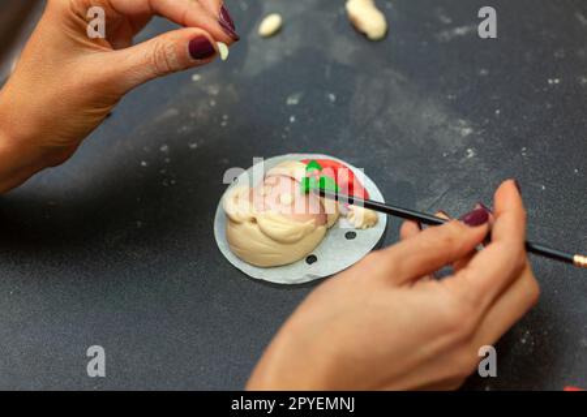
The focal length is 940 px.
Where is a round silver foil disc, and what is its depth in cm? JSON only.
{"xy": [326, 252], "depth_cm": 45.3}
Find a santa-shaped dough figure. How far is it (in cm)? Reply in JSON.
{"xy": [291, 211], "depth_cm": 44.0}
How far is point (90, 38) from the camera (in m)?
0.437
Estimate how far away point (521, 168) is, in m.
0.472
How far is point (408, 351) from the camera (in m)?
0.359
